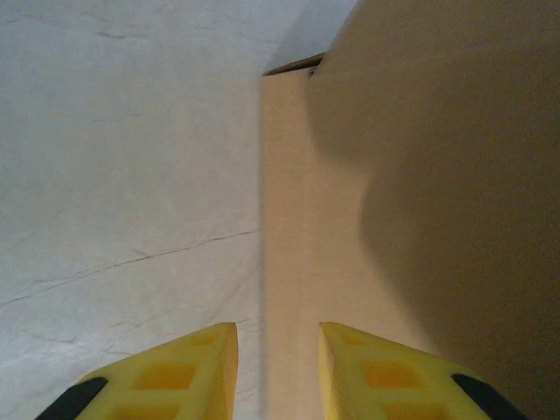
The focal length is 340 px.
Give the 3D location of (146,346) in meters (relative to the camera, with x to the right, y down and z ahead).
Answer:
(-0.055, 0.057, 0.145)

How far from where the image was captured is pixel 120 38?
11.4 centimetres

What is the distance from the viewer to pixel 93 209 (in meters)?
0.120

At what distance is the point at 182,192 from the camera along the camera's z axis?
0.141 metres

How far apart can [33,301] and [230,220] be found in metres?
0.080

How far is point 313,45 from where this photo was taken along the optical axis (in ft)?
0.561

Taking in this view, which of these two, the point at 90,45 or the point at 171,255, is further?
the point at 171,255

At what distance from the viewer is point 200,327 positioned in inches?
6.38

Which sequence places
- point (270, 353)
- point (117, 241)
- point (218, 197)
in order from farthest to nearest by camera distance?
point (270, 353) → point (218, 197) → point (117, 241)

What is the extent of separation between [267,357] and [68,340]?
0.108 m

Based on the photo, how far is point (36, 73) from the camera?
0.101 m

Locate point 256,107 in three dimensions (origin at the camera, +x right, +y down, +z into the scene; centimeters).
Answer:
(-0.8, -4.7, 15.7)

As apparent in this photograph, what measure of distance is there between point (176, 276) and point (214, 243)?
0.022 m

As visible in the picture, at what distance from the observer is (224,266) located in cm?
16.4

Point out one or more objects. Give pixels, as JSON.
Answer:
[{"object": "cardboard panel", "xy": [394, 220]}]

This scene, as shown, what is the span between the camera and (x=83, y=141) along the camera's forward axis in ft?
0.371

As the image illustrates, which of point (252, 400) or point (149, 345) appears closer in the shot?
point (149, 345)
